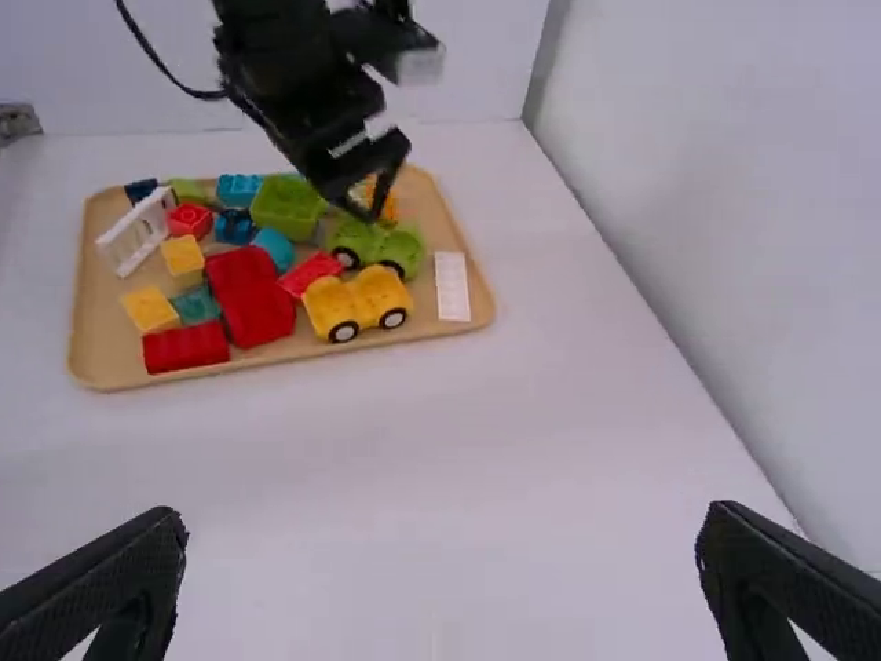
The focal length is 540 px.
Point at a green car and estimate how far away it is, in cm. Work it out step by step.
Pixel: (359, 244)
Edge pixels: (328, 238), (422, 257)
Size in pixels = √((422 - 328)² + (257 - 238)²) = 96 px
Actual size ≈ 9.8 cm
Depth = focal length · actual size / size in pixels = 540 · 9.8 / 96 = 55.1 cm
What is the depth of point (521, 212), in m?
0.663
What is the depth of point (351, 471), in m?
0.419
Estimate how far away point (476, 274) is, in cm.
56.9
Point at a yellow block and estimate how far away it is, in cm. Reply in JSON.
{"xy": [152, 313], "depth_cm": 46.2}
